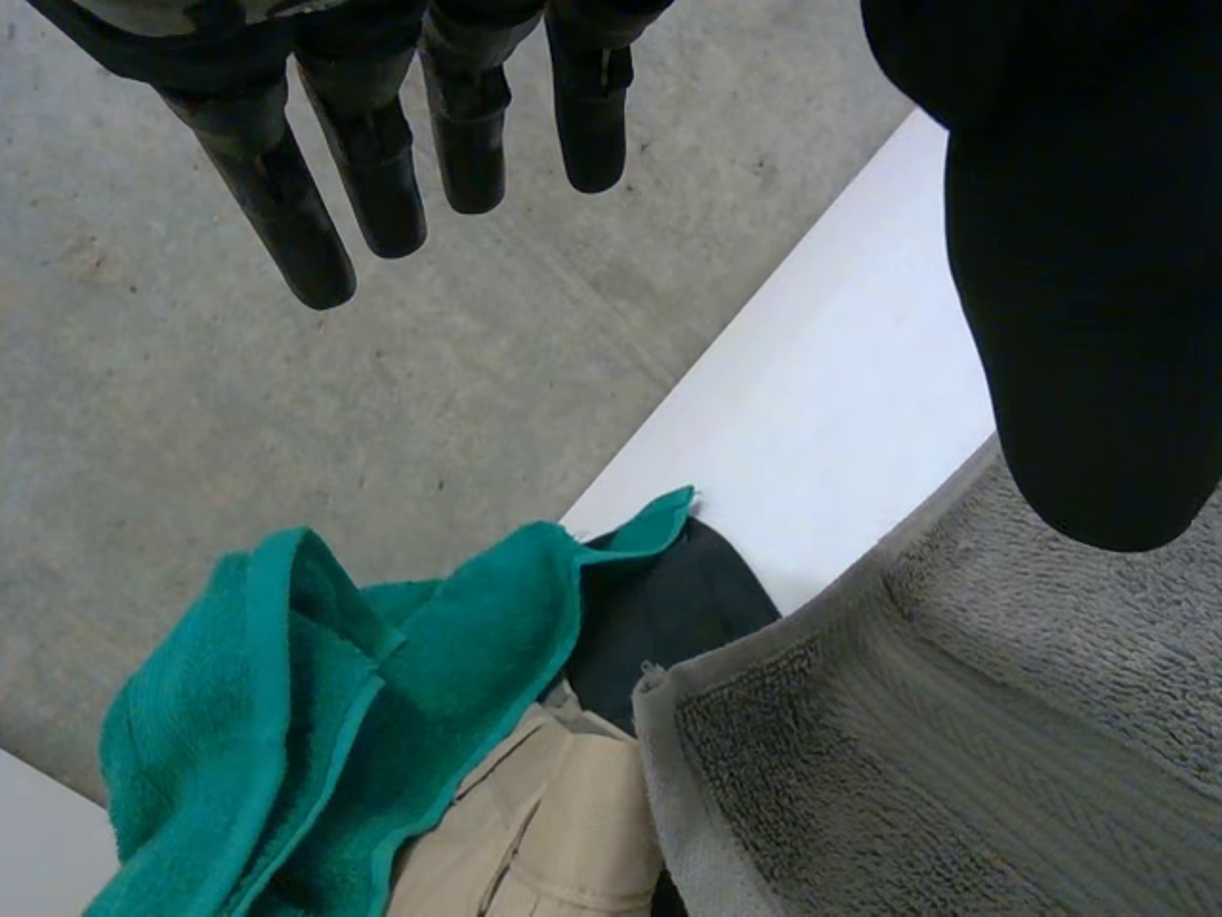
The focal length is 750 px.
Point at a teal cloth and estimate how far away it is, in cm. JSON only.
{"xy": [308, 725], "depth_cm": 29.2}
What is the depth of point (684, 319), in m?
0.70
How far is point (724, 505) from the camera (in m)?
0.43
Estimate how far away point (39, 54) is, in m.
0.54
